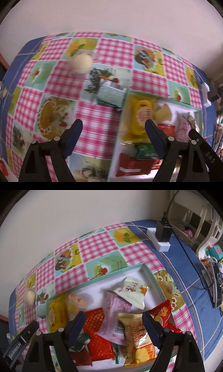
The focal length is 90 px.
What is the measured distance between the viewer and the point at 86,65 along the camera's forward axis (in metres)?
0.217

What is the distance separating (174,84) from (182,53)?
0.216 m

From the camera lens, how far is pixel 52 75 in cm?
23.4

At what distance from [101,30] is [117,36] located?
7.7cm

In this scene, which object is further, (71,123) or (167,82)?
(167,82)

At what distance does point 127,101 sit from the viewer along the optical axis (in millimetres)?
188

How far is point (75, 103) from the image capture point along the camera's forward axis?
0.674ft

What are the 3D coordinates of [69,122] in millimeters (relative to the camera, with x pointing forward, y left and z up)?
(184, 99, -72)

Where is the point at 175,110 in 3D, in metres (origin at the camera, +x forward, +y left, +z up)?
(0.212, -0.188, -0.054)

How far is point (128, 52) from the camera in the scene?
284 mm

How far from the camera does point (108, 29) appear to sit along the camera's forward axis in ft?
1.010

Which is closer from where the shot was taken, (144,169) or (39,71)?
(144,169)

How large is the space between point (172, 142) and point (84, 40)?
375mm

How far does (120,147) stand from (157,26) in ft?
1.361

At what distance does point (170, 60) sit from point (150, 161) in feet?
1.168

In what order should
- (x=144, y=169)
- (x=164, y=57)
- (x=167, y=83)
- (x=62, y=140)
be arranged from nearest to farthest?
1. (x=62, y=140)
2. (x=144, y=169)
3. (x=167, y=83)
4. (x=164, y=57)

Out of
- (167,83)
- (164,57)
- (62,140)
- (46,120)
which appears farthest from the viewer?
(164,57)

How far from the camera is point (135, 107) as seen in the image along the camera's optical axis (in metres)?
0.173

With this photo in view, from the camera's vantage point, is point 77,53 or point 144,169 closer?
point 144,169

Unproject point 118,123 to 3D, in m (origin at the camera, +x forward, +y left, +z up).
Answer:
(0.194, -0.015, -0.072)

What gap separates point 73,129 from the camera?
82 mm

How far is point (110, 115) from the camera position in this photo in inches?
7.89

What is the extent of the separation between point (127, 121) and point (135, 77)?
0.132 meters
